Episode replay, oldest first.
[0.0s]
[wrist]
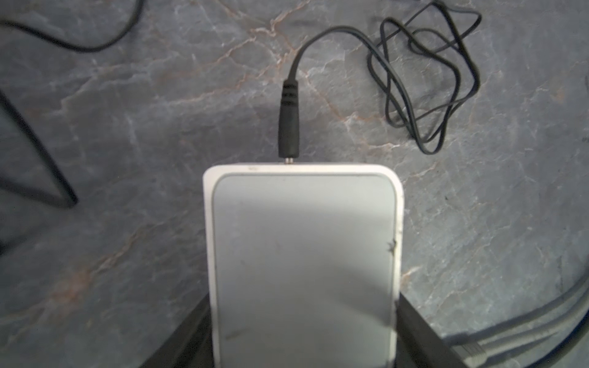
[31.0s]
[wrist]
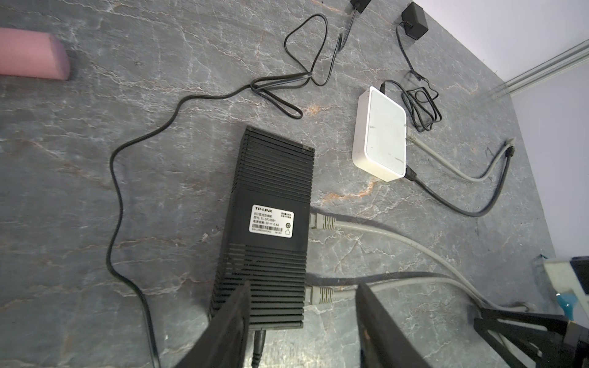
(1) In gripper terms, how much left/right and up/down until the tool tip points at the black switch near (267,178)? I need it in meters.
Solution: 0.023 m to the left; 0.013 m up
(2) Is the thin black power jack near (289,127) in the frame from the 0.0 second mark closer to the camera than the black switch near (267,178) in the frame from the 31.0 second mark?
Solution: Yes
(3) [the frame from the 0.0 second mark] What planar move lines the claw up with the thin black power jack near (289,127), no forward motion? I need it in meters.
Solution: 0.002 m to the left; 0.069 m up
